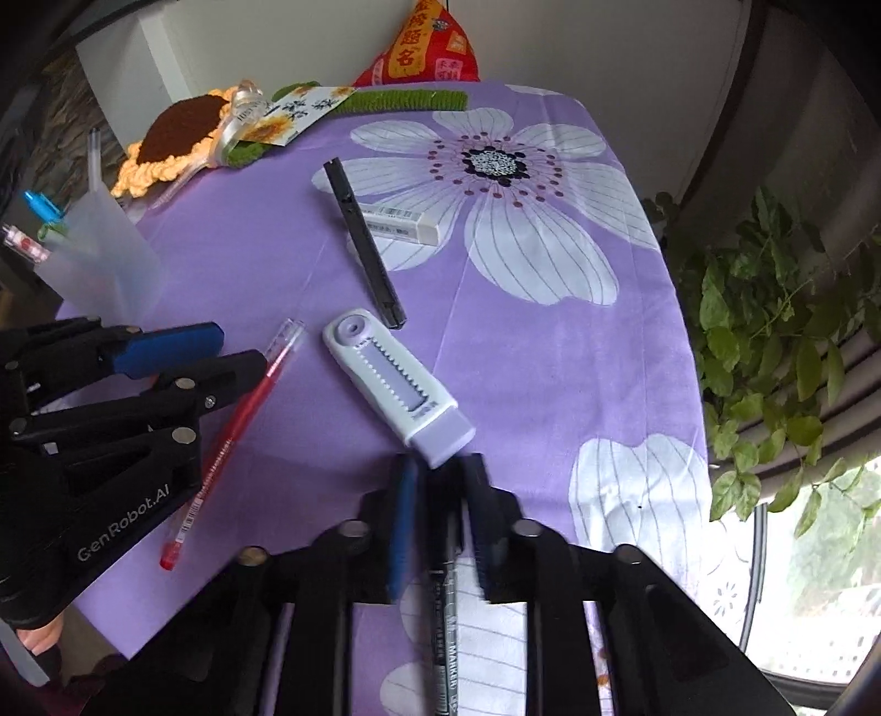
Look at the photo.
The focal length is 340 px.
(1) Ignore everything else; how wide is the white correction tape at (398, 381)? Use a full sentence.
Solution: For the white correction tape at (398, 381), the width is 2.5cm.
(2) Please report the distance between the lens and the black marker at (447, 622). Use a full sentence.
Solution: The photo places the black marker at (447, 622) at a depth of 9.7cm.
